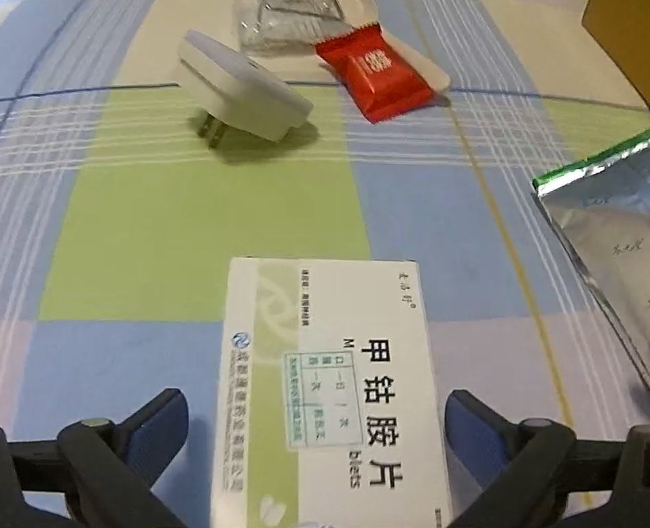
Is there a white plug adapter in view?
Yes.

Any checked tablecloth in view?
Yes.

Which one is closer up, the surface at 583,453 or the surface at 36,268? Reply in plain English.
The surface at 583,453 sits closer.

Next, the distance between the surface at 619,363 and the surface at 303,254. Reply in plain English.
The distance is about 15.2 cm.

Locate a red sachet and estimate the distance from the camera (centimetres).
374,73, 29.0 cm

